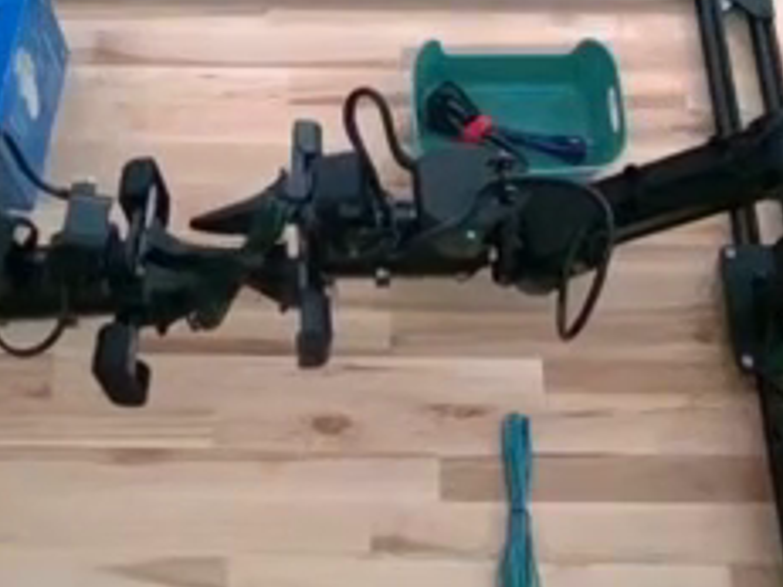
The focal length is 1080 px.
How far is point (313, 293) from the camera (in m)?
0.72
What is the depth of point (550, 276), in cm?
76.6
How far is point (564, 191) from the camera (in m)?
0.77
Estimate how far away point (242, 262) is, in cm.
76.0
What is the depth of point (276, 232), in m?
0.81
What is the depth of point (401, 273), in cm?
77.4
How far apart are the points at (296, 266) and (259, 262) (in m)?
0.03
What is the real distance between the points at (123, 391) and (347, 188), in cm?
21.4
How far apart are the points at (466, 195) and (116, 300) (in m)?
0.27
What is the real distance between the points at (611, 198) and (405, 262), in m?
0.15
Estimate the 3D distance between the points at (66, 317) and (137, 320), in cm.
6.1
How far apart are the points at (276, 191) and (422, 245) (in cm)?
11.1
